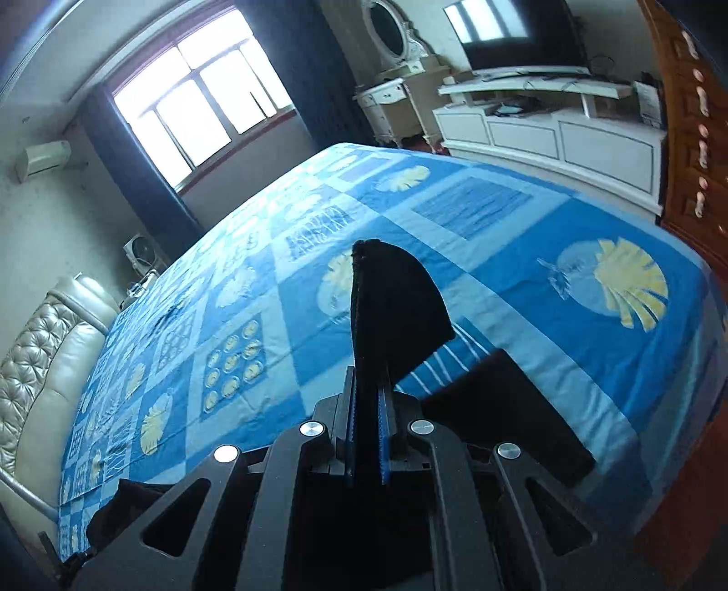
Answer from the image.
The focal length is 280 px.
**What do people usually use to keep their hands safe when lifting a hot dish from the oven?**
Oven mitts

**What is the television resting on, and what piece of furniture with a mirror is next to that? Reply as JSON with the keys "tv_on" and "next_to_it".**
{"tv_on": "white TV cabinet", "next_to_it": "white dressing table with a mirror"}

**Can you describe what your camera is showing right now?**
A gripper is holding up part of a dark piece of fabric over a bed with a blue patterned cover, in a bedroom with a bright window, dark curtains and a television.

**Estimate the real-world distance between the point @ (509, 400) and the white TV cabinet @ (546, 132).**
about 1365 mm

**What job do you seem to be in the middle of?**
Folding or arranging dark clothing

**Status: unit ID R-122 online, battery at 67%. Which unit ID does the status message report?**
R-122

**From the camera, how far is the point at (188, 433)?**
about 336 mm

